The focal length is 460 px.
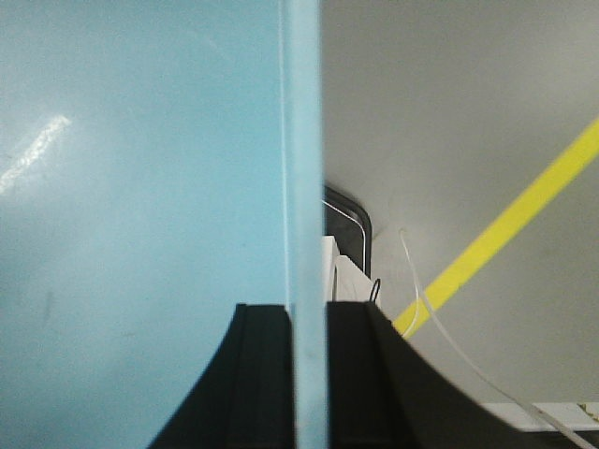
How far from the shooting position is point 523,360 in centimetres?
103.4

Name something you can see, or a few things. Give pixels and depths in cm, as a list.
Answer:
- blue box (140, 186): 18.3 cm

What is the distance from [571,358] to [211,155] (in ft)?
3.664

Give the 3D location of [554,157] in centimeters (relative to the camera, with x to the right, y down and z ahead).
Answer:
(55.1, -11.1, 100.6)

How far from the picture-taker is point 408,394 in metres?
0.076

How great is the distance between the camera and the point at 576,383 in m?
1.036

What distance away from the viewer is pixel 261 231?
0.200 metres

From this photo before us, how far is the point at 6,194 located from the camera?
18.5cm

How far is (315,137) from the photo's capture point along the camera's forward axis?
0.108 meters

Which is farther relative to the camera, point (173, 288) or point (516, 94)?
point (516, 94)

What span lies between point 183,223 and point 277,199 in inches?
1.61

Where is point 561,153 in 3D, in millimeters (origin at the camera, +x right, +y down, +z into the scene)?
(564, -119, 1006)

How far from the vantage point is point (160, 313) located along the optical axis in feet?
0.623

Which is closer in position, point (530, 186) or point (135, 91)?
point (135, 91)

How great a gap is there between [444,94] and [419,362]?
1002 millimetres

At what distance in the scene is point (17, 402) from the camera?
0.195 m

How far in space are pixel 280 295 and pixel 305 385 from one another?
4.36 inches
